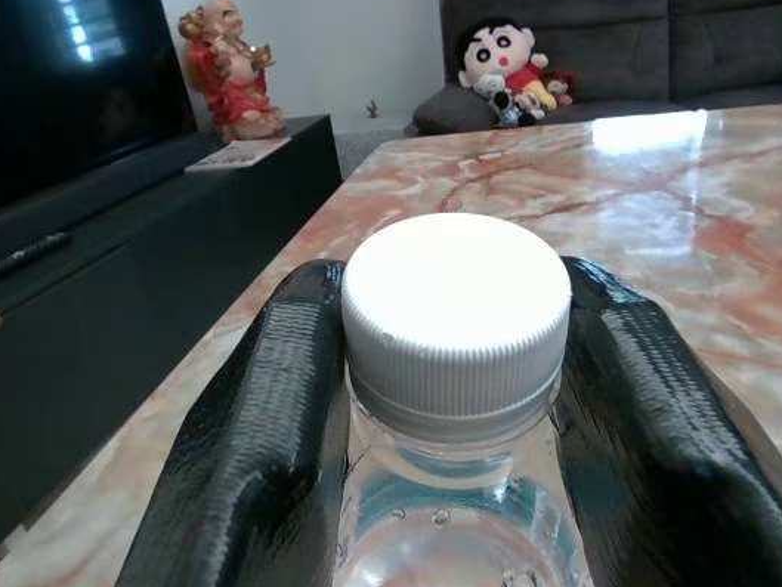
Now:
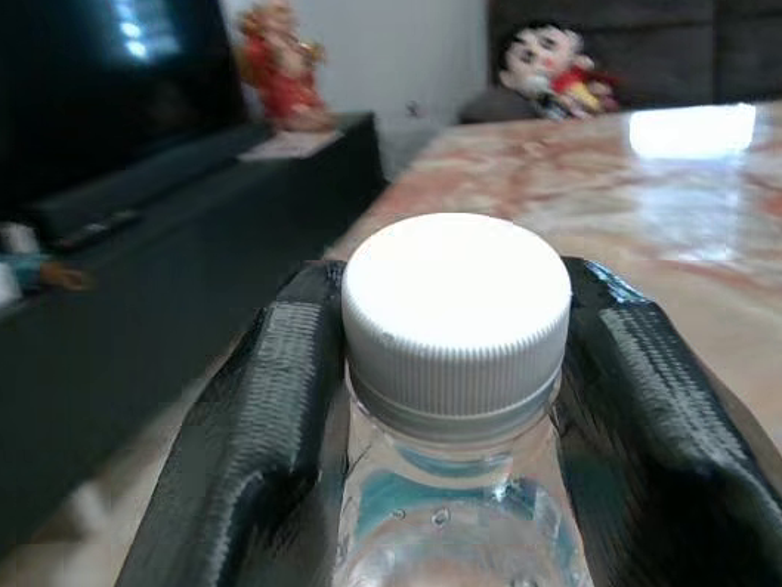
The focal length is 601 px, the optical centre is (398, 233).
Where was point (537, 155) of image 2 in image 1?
[471, 176]
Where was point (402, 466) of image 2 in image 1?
moved
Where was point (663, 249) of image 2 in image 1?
hidden
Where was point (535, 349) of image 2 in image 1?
on the gripper
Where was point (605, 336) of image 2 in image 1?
on the gripper
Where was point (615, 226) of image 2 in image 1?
hidden
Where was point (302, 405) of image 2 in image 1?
on the gripper
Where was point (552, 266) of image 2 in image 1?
on the gripper
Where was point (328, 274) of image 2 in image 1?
on the gripper
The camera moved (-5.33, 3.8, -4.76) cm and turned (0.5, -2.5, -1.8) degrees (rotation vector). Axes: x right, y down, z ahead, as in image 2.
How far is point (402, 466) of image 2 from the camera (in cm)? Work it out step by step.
Same point in image 1: it moved, so can't triangulate
Depth ≈ 8.2 cm
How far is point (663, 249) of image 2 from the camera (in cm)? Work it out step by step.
Same point in image 1: hidden, so can't triangulate
Depth ≈ 44.0 cm
